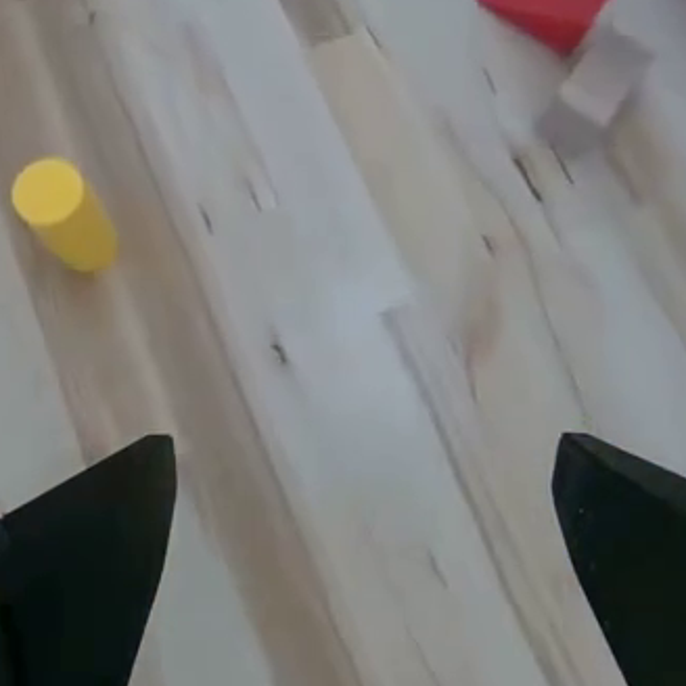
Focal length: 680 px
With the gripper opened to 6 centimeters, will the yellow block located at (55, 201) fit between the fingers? yep
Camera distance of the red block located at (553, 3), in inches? approx. 13.9 inches
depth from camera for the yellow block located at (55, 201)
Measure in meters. approx. 0.275 meters
